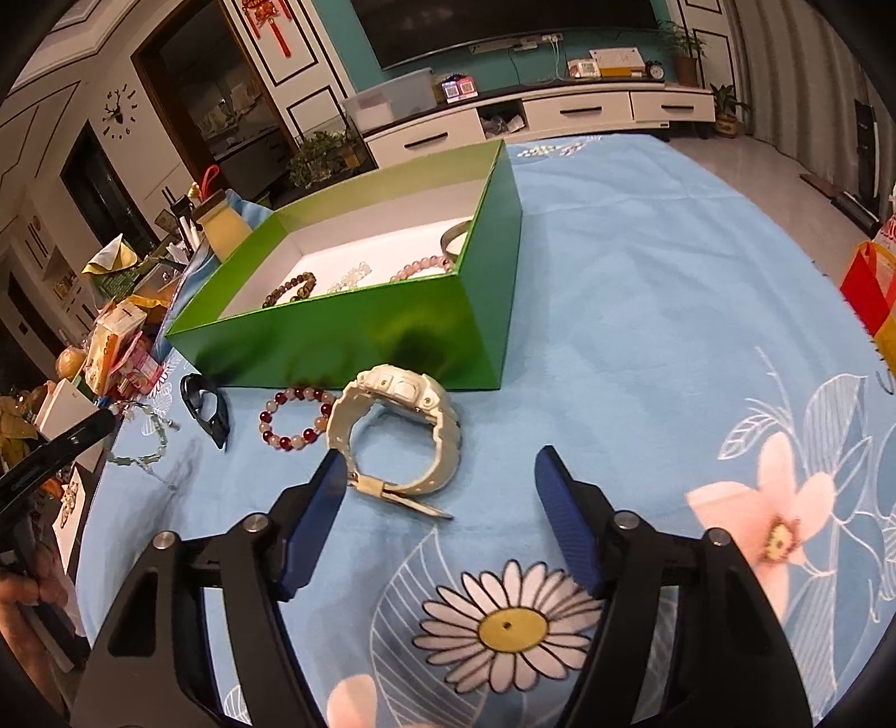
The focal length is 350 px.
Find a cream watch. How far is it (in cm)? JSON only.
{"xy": [415, 392], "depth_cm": 14.7}
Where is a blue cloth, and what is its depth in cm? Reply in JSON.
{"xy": [679, 350], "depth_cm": 15.2}
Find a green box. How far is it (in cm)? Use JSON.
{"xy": [443, 327], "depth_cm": 14.8}
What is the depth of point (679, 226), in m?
0.214
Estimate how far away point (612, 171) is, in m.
0.306
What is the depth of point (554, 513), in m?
0.097
